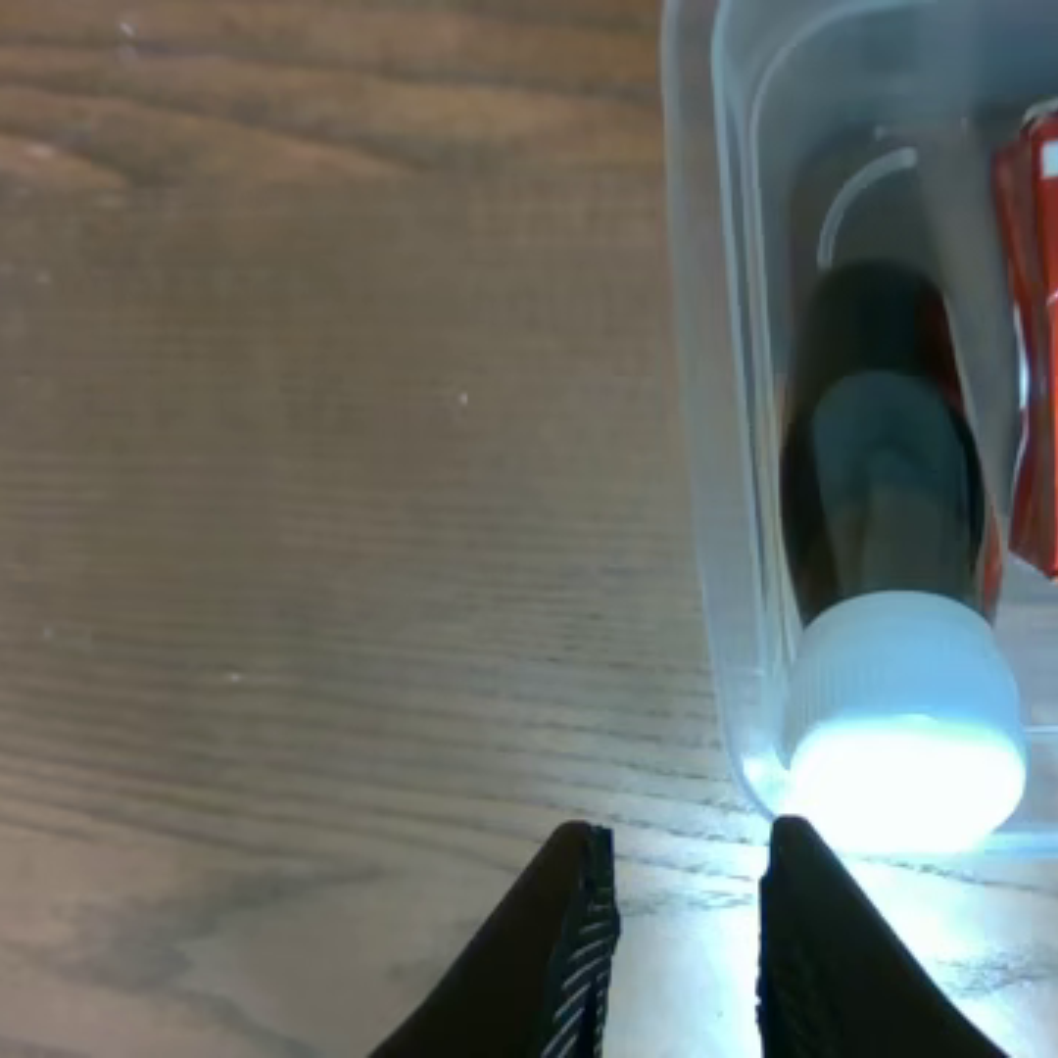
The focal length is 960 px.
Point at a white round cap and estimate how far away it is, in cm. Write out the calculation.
Position in the image: (906, 745)
Opposite edges: (903, 592), (903, 853)
Span in the image = 853 - 592 = 261 px
Real span ≈ 3.5 cm
Distance from the camera = focal length × real span / span in the image = 960 × 3.5 / 261 = 12.9 cm
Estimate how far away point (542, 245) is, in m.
0.226
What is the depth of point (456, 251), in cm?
22.9
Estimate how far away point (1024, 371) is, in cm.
19.8
